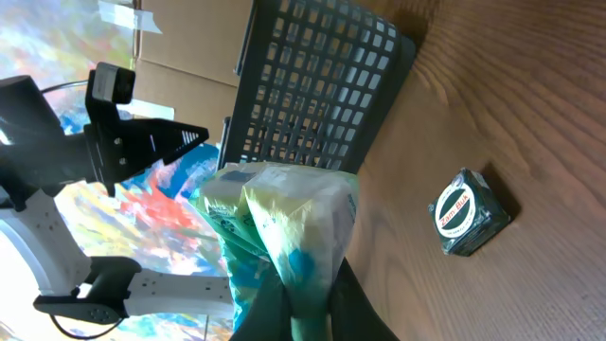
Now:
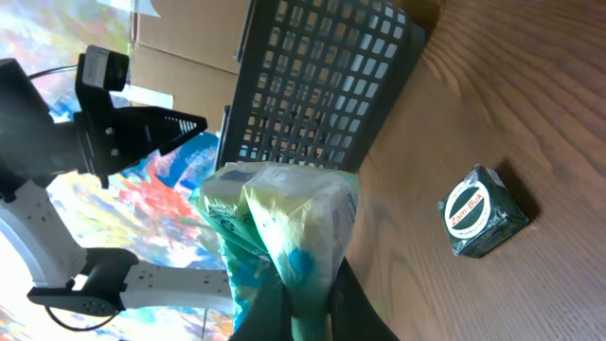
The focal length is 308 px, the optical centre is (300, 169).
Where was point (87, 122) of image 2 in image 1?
[97, 133]
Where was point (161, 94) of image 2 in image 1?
[162, 107]
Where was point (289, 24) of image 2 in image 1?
[286, 39]
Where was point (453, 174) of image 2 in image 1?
[442, 179]
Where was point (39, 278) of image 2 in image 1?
[45, 287]
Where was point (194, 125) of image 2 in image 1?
[196, 136]
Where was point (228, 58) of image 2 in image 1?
[228, 72]
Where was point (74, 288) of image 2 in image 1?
[79, 296]
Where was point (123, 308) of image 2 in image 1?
[126, 315]
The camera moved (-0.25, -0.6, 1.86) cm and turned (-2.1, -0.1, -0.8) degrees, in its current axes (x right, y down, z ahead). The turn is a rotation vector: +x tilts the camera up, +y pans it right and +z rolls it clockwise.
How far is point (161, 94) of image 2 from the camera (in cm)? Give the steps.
Same point in image 1: (162, 107)
Lens distortion: small
Corrected for the turn = (162, 107) rotated by (2.1, 0.1, 0.8) degrees = (162, 93)
Parallax in x = 162 - 161 = 1 px, too small to triangulate
Depth by eye ≈ 90.6 cm
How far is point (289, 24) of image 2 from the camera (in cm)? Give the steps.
Same point in image 1: (286, 39)
Lens distortion: small
Corrected for the turn = (286, 39) rotated by (2.1, 0.1, 0.8) degrees = (288, 25)
Parallax in x = 288 - 289 = -1 px, too small to triangulate
Depth by eye ≈ 45.1 cm
